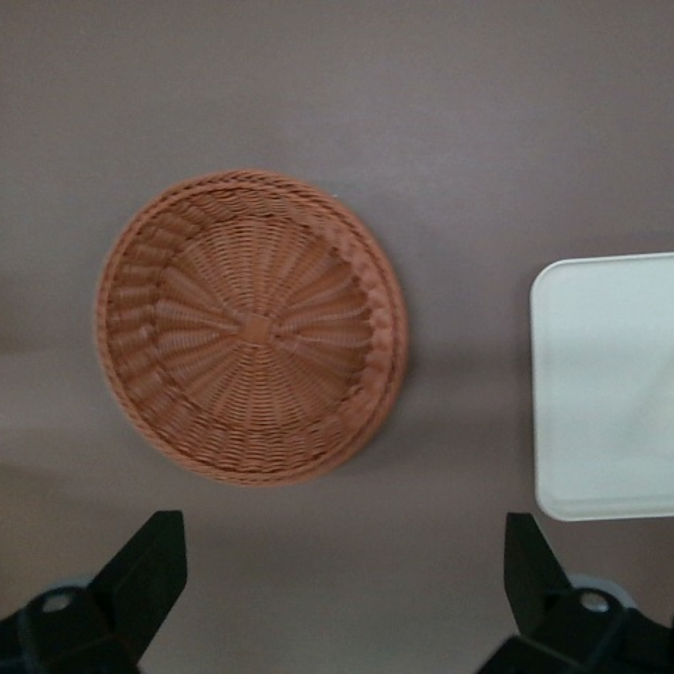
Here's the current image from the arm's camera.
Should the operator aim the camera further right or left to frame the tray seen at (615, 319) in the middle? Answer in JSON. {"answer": "right"}
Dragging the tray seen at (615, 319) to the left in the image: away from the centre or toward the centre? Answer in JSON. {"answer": "toward the centre"}
